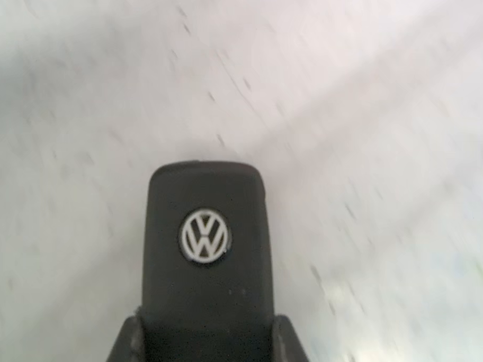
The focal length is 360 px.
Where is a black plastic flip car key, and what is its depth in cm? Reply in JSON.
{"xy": [208, 276], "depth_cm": 8.2}
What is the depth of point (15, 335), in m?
0.10
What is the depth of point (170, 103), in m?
0.11
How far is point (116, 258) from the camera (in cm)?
10.1
